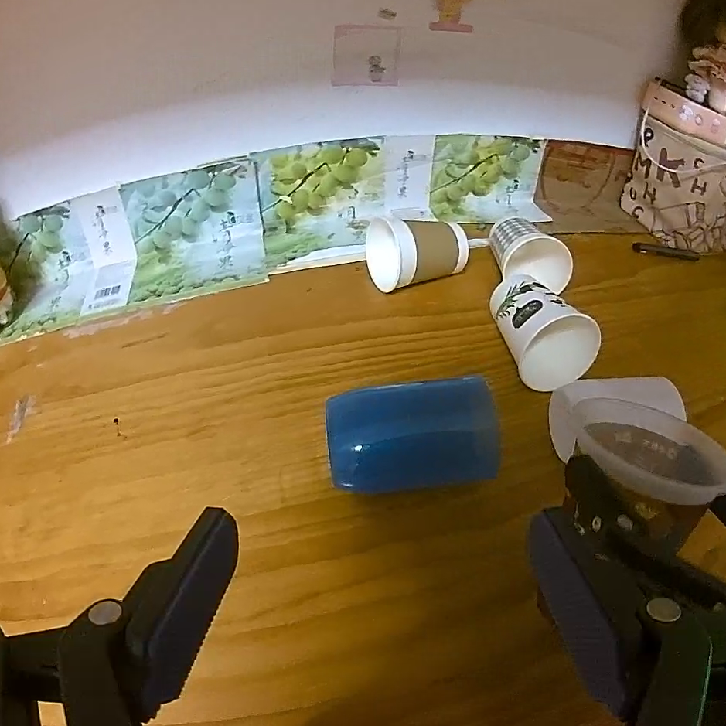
Suppose someone exchanges the positions of the leaf-print paper cup at pixel column 543, row 331 and the blue cup at pixel column 411, row 433; where would the leaf-print paper cup at pixel column 543, row 331 sit relative to the blue cup at pixel column 411, row 433 in the photo, right or left? Answer in JSON. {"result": "left"}
Asked to hand over the left-hand one of the two as seen in the picture, which would you give, the blue cup at pixel column 411, row 433 or the leaf-print paper cup at pixel column 543, row 331? Answer in JSON. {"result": "the blue cup"}
In a depth map coloured red for near and blue for far, would the checked paper cup at pixel column 527, row 250 be bluer than the blue cup at pixel column 411, row 433? Answer in JSON. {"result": "yes"}
Would a student be correct in claiming the camera is closer to the blue cup at pixel column 411, row 433 than to the brown-sleeved paper cup at pixel column 415, row 253? Answer in JSON. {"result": "yes"}
If the photo is rotated 90 degrees clockwise, which ends up farther left: the checked paper cup at pixel column 527, row 250 or the blue cup at pixel column 411, row 433? Answer in JSON. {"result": "the blue cup"}
